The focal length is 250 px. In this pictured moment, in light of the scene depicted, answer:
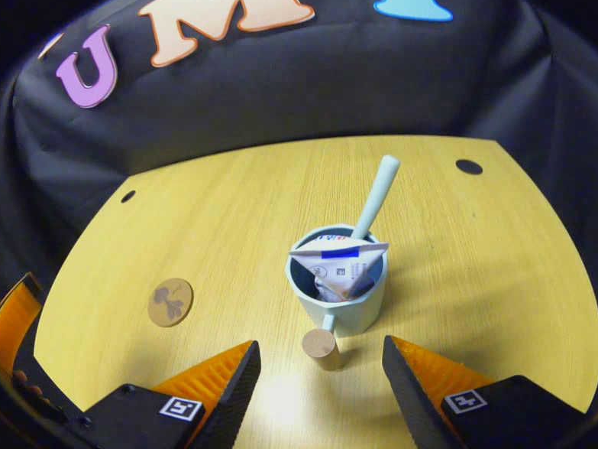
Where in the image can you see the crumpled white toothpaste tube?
[340,259]

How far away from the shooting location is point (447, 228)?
290 millimetres

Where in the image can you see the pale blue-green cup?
[337,296]

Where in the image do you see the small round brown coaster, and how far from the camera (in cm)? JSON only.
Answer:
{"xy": [170, 301], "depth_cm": 29.7}

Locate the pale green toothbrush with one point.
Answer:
(373,194)

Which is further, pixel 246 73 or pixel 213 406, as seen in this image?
pixel 246 73

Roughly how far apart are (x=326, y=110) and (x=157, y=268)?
490mm

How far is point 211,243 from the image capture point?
1.214 feet

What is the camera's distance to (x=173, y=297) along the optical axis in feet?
0.989

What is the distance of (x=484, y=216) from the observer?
289 mm

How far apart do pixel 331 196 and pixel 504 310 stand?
12.35 inches

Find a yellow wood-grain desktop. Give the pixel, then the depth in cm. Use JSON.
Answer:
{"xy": [457, 281], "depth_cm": 23.2}

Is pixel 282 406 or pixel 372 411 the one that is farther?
pixel 282 406

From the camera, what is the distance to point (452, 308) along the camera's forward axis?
0.693 ft

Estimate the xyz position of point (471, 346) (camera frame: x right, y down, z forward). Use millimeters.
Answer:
(174, 139, 173)

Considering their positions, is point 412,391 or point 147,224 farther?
point 147,224

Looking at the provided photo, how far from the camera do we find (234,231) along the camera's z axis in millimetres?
379

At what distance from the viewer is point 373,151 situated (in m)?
0.471

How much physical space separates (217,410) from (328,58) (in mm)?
576

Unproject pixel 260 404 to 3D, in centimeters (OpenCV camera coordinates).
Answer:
(-4.4, 20.3, 18.2)

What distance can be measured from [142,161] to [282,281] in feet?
2.096

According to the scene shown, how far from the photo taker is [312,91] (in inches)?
18.01
